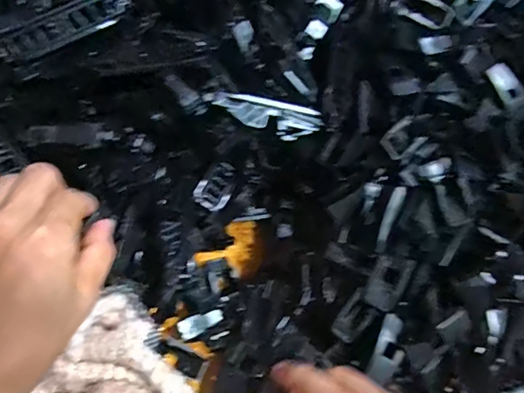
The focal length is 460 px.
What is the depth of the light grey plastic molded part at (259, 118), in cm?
29.1
